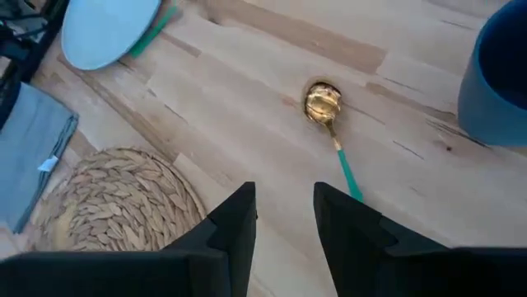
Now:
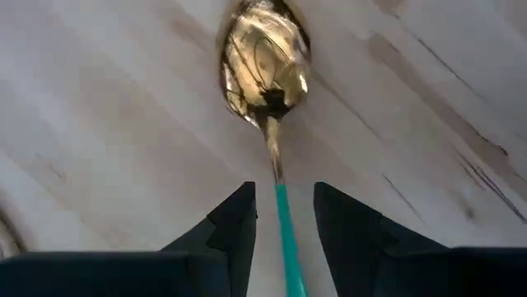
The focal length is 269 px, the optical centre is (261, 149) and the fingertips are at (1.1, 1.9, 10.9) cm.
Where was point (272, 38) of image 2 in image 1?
[325, 98]
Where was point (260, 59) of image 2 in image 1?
[321, 106]
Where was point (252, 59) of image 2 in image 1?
[317, 106]
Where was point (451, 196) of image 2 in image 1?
[435, 143]
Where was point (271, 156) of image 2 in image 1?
[334, 139]
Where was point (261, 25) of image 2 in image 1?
[319, 94]
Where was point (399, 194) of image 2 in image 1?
[405, 148]
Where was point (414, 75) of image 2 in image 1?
[392, 93]
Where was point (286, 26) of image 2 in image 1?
[330, 92]
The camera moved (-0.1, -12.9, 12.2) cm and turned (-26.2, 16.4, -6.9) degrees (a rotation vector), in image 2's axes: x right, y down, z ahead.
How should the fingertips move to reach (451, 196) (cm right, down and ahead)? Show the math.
Match in image 1: (435, 143)
Lens distortion: small
Corrected for the turn = (435, 143) rotated by (26.2, -16.4, 6.9) degrees = (358, 36)
Disparity in y = 36 - 196 = -160 px
Pixels from centre = 36 - 149 = -113 px
Depth = (focal length * move down - pixels from centre * move ahead) / disparity = (269 * (-12.9) - (-113) * 12.2) / (-160) = (-3470.1 - (-1378.6)) / (-160) = -2091.5 / (-160) = 13.1 cm
Right of the camera = (x - centre x) * depth / focal length = (451 - 261) * 13.1 / 269 = 9.3 cm
Down from the camera = (y - centre y) * depth / focal length = (196 - 149) * 13.1 / 269 = 2.3 cm
Offset = (right, down, depth) - fingertips = (9.3, 2.3, 13.1) - (1.1, 1.9, 10.9) = (8.2, 0.4, 2.2) cm
Between the fingers? no
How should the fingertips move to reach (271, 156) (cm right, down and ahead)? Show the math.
Match in image 1: (334, 139)
Lens distortion: small
Corrected for the turn = (334, 139) rotated by (26.2, -16.4, 6.9) degrees = (267, 12)
Disparity in y = 12 - 156 = -144 px
Pixels from centre = 12 - 149 = -137 px
Depth = (focal length * move down - pixels from centre * move ahead) / disparity = (269 * (-12.9) - (-137) * 12.2) / (-144) = (-3470.1 - (-1671.4)) / (-144) = -1798.7 / (-144) = 12.5 cm
Right of the camera = (x - centre x) * depth / focal length = (271 - 261) * 12.5 / 269 = 0.5 cm
Down from the camera = (y - centre y) * depth / focal length = (156 - 149) * 12.5 / 269 = 0.3 cm
Offset = (right, down, depth) - fingertips = (0.5, 0.3, 12.5) - (1.1, 1.9, 10.9) = (-0.6, -1.6, 1.6) cm
Between the fingers? no
